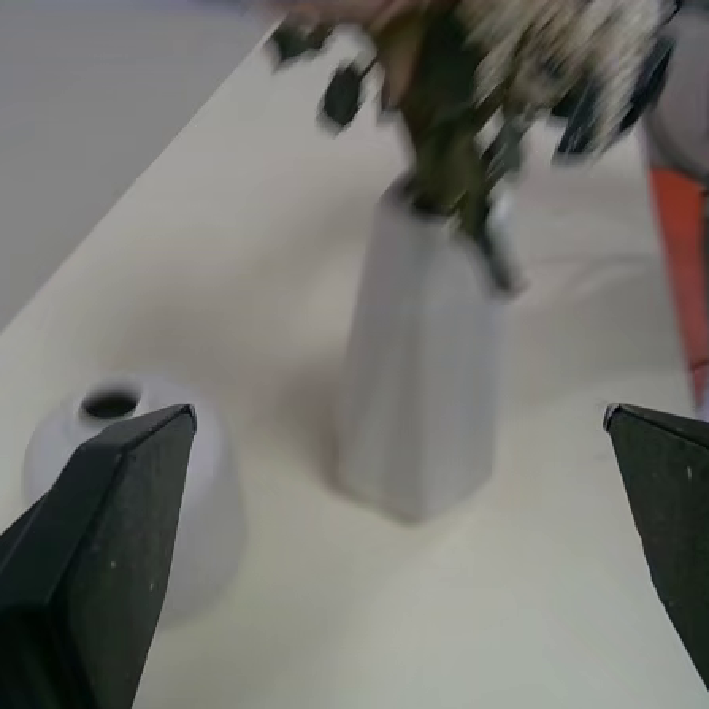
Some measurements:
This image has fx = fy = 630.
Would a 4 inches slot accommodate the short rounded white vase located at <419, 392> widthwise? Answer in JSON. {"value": true}
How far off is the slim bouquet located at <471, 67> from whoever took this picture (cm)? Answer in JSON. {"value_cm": 16.0}
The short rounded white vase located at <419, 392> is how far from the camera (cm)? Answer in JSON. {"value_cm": 22.3}
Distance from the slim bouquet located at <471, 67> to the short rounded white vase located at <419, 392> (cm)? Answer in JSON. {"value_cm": 10.6}
